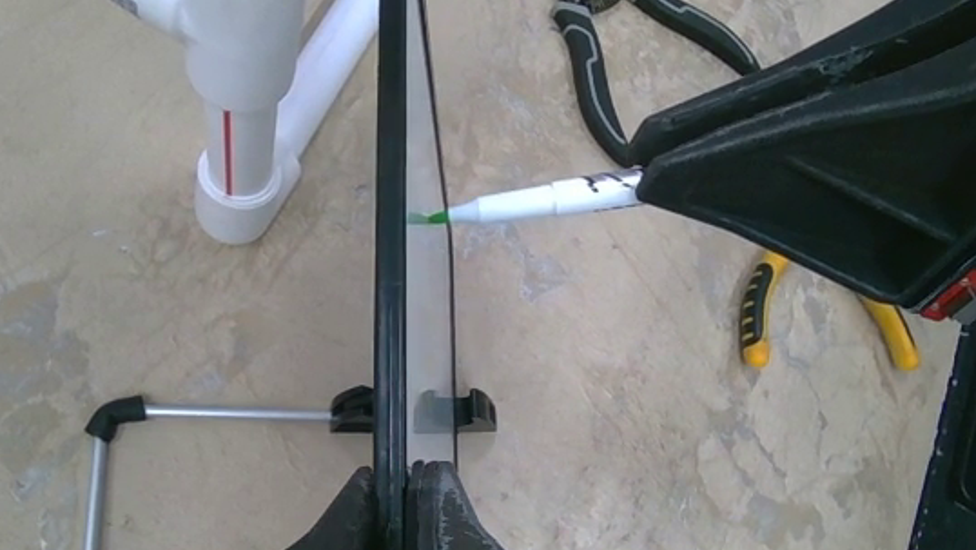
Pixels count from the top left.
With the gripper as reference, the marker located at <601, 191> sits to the right.
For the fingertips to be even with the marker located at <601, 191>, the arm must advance 9 centimetres.
